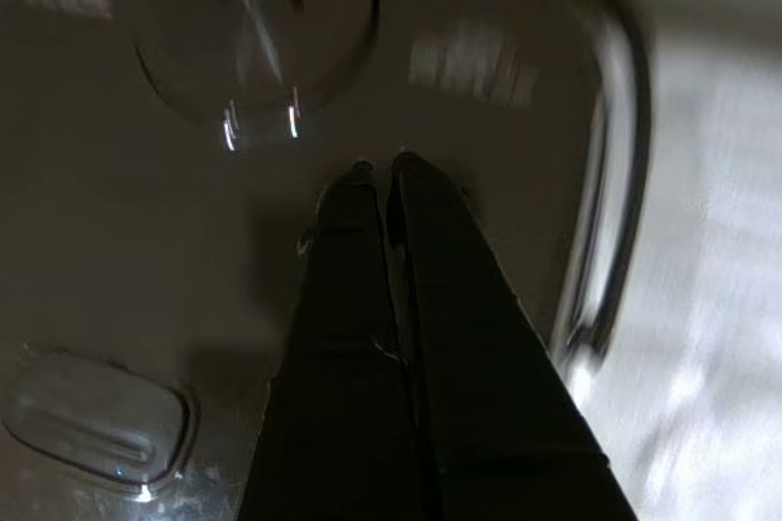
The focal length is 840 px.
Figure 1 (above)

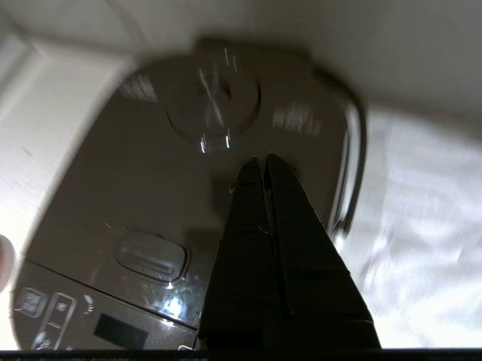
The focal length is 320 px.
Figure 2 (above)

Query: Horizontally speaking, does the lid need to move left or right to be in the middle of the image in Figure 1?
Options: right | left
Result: right
